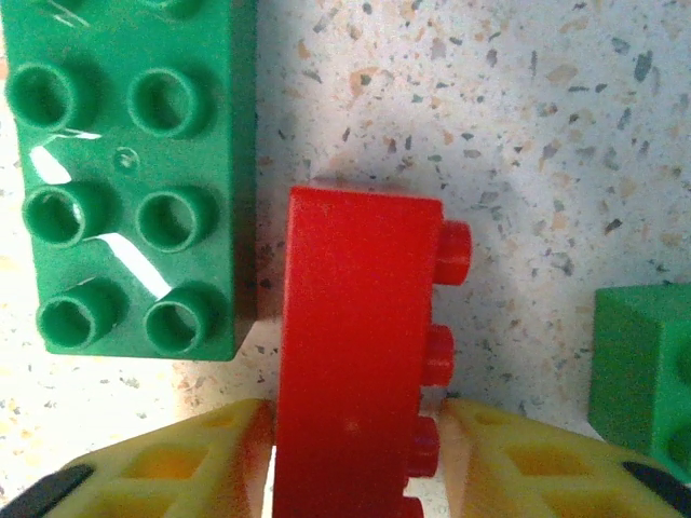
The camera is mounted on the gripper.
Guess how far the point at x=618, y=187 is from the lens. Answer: Roughly 8.2 cm.
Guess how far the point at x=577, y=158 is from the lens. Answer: Roughly 8.1 cm.
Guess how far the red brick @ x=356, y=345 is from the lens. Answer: Roughly 6.2 cm.
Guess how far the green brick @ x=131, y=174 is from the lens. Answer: Roughly 6.2 cm.
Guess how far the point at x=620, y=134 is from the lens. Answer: Roughly 8.0 cm.
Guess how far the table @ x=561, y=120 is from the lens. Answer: Roughly 7.9 cm.
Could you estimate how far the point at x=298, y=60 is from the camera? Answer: Close to 7.7 cm.
